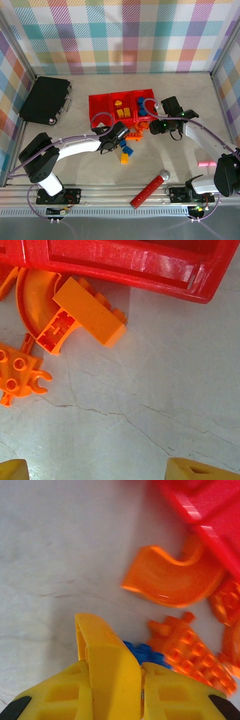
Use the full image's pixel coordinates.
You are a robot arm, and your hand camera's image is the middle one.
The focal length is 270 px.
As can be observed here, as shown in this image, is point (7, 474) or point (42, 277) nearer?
point (7, 474)

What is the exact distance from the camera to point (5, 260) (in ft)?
0.586

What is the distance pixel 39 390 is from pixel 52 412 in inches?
0.88

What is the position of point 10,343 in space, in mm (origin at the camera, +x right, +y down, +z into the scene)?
(-88, -13, 207)

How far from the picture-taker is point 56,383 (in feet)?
0.669

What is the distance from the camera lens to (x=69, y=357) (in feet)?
0.669

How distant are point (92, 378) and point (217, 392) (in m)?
0.091

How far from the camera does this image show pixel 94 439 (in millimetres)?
200

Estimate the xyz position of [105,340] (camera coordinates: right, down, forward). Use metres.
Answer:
(-0.010, -0.012, 0.171)

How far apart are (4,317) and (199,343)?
0.501 ft

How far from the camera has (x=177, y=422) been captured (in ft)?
0.647

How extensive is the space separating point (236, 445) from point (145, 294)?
127 mm

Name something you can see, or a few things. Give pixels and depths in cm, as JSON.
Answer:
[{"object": "table", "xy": [183, 379], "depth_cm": 19.8}]

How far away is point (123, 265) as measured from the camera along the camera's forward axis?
6.55 inches

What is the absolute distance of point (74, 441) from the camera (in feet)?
0.659

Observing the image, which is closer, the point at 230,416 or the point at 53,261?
the point at 53,261

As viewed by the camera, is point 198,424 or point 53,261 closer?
point 53,261

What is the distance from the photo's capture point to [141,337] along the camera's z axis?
201 millimetres
